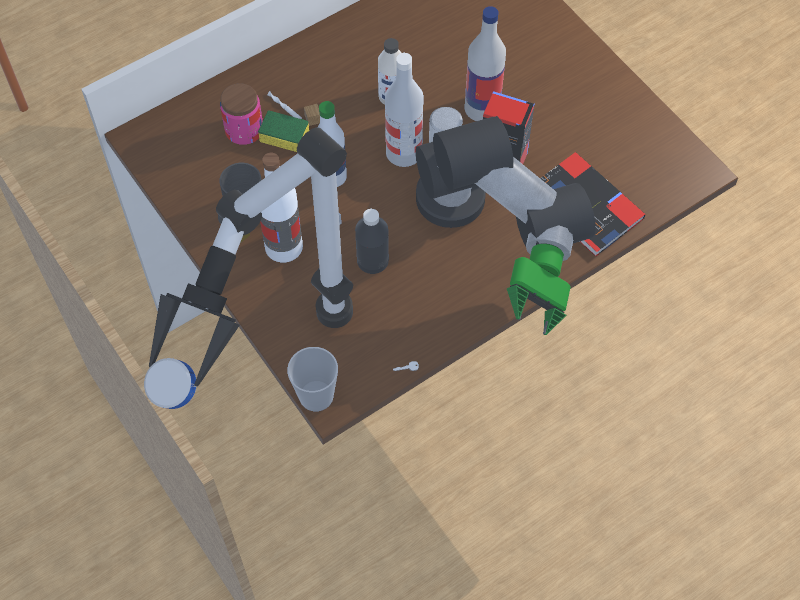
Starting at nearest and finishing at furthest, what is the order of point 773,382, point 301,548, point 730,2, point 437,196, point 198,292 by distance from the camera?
point 198,292
point 437,196
point 301,548
point 773,382
point 730,2

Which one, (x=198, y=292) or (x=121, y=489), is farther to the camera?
(x=121, y=489)

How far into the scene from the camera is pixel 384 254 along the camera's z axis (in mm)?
2543

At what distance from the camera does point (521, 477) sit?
131.33 inches

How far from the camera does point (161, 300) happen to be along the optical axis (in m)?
2.240

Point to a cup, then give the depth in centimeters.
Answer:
[313, 377], 245.8 centimeters

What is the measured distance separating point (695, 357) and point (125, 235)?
1.618 meters

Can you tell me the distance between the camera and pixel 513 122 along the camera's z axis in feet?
8.388

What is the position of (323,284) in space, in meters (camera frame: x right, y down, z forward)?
(-0.142, -0.029, 2.417)

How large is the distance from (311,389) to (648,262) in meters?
1.491

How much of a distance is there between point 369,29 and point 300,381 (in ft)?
2.908

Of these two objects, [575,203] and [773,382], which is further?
[773,382]

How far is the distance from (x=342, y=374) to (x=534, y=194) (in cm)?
49.8

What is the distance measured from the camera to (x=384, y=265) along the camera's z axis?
2.579 meters

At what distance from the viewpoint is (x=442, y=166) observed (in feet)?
7.833

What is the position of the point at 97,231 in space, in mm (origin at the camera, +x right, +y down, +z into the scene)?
(-858, -194, 3698)

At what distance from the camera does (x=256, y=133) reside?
272.0 cm

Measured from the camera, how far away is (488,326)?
2530 millimetres
